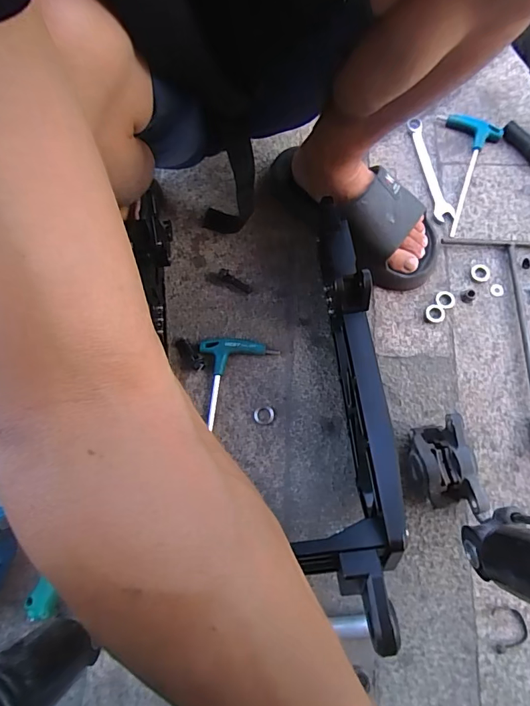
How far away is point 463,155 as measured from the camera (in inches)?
23.74

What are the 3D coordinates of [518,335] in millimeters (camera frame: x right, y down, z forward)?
(317, -22, 528)

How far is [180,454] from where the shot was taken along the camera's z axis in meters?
0.173

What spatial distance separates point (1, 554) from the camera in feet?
1.417

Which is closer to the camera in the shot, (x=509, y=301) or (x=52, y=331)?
(x=52, y=331)

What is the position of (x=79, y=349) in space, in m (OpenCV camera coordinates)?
(-0.066, -0.001, 0.150)

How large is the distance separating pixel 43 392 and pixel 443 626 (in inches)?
18.92

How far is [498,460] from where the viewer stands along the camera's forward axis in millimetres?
489

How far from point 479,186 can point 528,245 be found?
0.350ft

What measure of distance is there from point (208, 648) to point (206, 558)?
31mm

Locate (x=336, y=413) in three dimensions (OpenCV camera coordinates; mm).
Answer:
(87, 73, 510)

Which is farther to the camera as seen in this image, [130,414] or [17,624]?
[17,624]

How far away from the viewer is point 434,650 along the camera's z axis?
438mm

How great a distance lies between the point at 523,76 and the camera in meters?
0.627

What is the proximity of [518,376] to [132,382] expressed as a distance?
500mm

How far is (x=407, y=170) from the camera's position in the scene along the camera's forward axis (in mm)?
602

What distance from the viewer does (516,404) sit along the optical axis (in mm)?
506

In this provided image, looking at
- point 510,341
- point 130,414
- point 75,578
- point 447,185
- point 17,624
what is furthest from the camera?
point 447,185

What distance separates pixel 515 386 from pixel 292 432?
27.6 cm

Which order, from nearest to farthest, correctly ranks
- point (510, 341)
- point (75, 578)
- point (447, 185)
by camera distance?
point (75, 578), point (510, 341), point (447, 185)

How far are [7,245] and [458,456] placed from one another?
0.438 metres

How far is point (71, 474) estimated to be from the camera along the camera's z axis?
148 millimetres

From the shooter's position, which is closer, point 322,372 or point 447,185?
point 322,372
